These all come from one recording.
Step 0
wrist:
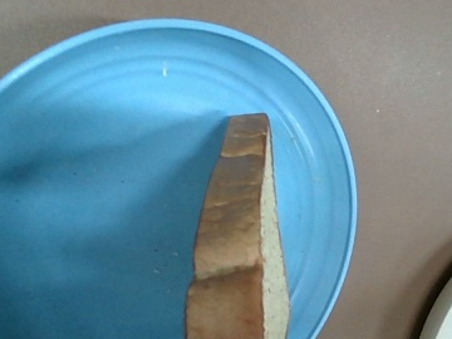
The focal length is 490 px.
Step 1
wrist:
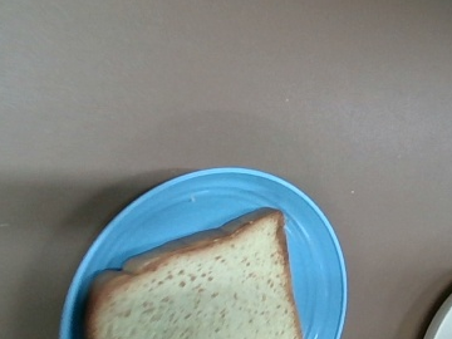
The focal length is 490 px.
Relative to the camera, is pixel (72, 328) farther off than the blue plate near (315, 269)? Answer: no
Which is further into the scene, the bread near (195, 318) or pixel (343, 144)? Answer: pixel (343, 144)
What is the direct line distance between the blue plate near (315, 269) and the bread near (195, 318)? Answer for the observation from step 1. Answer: roughly 10.3 centimeters
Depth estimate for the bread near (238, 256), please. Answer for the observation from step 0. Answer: roughly 12.4 centimeters
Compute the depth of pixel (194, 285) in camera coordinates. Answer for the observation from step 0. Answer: roughly 11.9 centimeters
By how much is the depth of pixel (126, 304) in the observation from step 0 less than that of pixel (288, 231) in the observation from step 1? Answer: 12.5 centimeters
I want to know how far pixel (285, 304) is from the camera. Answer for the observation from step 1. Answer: roughly 33.8 centimeters
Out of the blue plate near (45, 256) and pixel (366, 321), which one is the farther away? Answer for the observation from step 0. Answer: pixel (366, 321)
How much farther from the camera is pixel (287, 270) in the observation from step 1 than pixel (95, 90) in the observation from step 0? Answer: 14.2 centimeters
